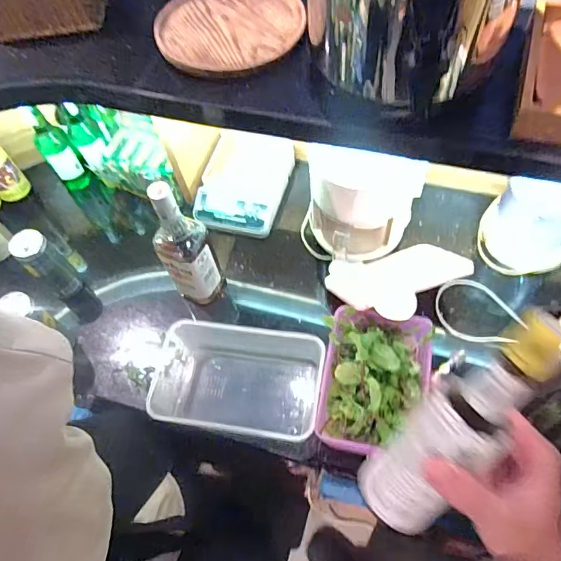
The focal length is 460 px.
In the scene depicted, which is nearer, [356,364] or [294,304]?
[356,364]

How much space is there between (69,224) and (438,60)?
0.92 metres

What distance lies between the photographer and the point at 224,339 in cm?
79.8

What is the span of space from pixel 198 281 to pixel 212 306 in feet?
0.36

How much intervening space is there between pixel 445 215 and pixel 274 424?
0.52 meters

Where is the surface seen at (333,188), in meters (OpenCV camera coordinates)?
(0.083, -0.143, 0.736)

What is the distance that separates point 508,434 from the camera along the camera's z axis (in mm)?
291

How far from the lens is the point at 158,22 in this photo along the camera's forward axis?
702 millimetres

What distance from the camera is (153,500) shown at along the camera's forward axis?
61.5cm

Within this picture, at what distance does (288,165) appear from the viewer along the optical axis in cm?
96.0

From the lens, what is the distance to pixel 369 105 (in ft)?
1.98

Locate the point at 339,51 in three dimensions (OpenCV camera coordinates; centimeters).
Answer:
(7.0, -27.0, 56.3)

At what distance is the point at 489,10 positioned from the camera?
492 mm

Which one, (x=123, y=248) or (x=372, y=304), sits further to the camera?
(x=123, y=248)

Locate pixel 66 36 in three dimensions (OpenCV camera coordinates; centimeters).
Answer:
(-32.9, -37.6, 74.4)

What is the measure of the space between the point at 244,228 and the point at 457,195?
42.7cm

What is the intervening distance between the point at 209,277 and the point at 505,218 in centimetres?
52.4

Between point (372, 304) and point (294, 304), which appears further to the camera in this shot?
point (294, 304)

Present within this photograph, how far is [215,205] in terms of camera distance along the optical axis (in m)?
0.93

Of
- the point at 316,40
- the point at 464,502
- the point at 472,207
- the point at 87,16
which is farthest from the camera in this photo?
the point at 472,207

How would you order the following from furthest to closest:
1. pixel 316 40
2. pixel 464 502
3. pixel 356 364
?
pixel 356 364
pixel 316 40
pixel 464 502

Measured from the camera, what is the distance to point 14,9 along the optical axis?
2.307 ft

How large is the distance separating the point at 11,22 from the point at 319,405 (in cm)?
72.4
